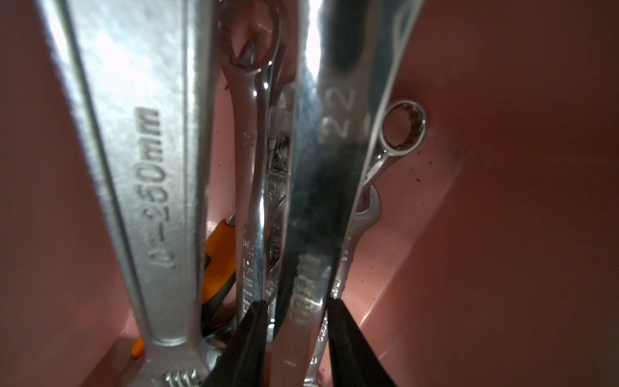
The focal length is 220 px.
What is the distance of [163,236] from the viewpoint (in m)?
0.060

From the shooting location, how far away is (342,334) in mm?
77

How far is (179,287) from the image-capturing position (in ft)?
0.231

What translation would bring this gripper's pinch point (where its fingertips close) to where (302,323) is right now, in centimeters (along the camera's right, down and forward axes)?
(-0.1, -0.3, -1.1)

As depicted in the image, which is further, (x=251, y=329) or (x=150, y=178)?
(x=251, y=329)

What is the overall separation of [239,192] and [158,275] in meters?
0.044

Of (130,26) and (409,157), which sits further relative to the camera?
(409,157)

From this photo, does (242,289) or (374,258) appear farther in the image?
(374,258)

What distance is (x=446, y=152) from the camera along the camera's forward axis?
122 millimetres

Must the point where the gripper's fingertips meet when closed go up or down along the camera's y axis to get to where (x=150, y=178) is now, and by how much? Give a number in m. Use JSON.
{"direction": "up", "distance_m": 0.054}

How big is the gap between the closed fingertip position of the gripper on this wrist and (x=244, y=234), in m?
0.044

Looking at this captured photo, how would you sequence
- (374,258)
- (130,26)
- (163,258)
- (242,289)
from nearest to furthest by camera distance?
1. (130,26)
2. (163,258)
3. (242,289)
4. (374,258)

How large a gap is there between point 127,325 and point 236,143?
128mm

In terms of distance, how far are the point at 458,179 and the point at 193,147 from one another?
136 mm

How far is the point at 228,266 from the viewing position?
114 mm

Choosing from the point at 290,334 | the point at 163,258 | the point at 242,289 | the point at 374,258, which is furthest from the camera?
the point at 374,258

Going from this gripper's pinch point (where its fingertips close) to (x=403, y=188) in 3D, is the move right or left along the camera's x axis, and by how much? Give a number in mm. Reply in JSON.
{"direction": "right", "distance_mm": 57}

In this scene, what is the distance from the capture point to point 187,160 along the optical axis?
51mm

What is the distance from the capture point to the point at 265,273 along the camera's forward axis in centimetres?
10.4

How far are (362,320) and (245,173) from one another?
0.117m

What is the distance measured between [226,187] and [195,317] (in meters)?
0.057

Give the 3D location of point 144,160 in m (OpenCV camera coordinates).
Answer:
(-0.037, -0.007, 0.050)

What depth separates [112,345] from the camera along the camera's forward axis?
126mm

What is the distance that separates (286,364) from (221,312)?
47mm

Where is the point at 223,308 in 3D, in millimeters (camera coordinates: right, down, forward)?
(-44, 60, 121)

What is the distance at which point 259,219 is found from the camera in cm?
9.9

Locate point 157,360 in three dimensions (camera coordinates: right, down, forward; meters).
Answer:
(-0.060, 0.065, 0.090)
